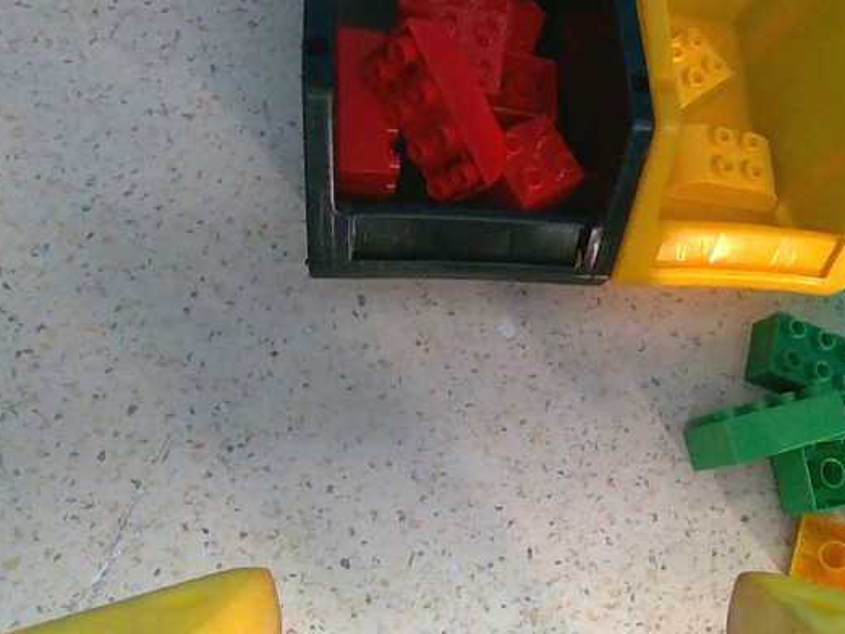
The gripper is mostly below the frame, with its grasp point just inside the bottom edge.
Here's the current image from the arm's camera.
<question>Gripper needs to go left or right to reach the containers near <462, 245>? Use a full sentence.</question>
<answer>With respect to the fingers, the containers near <462, 245> is located on the left.</answer>
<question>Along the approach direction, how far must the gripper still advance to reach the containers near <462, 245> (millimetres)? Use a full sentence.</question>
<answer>Looking down the gripper's axis, the fingertips are behind the containers near <462, 245> by 169 millimetres.</answer>
